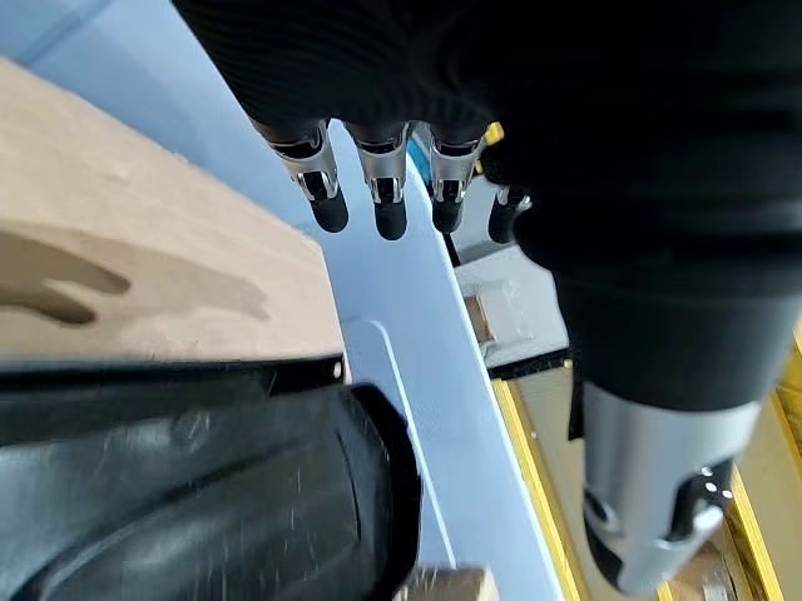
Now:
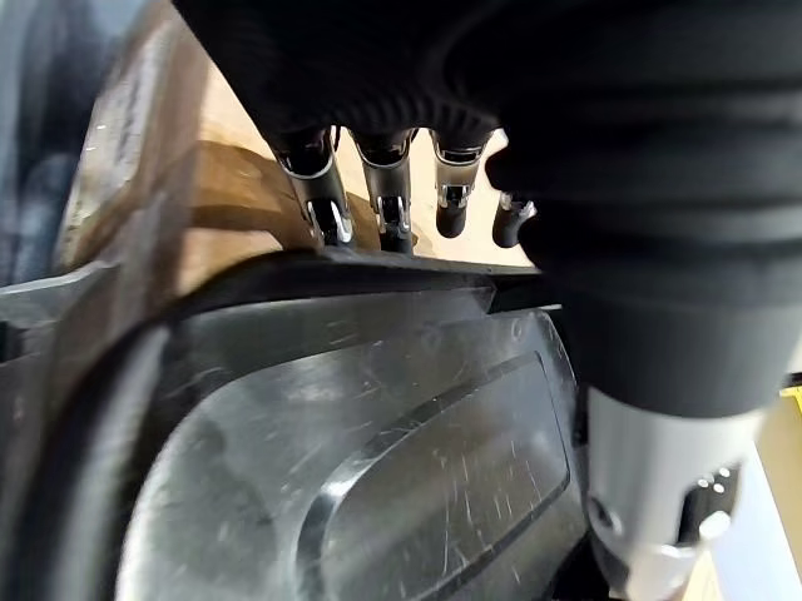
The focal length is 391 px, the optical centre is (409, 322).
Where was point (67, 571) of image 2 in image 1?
out of view
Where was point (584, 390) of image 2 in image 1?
on the gripper
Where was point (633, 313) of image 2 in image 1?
on the gripper
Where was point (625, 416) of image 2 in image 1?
on the gripper
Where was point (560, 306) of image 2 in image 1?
on the gripper
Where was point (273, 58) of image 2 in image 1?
on the gripper
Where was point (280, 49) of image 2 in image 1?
on the gripper
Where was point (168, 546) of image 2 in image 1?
out of view
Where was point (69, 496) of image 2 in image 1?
out of view
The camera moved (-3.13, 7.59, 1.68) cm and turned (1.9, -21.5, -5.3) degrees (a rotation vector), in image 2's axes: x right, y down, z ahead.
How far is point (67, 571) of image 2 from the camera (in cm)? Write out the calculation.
Match in image 1: out of view, so can't triangulate
Depth by eye ~ 7.1 cm
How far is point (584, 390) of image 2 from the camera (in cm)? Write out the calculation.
Match in image 1: it moves with the camera, so can't triangulate
Depth by eye ~ 7.1 cm
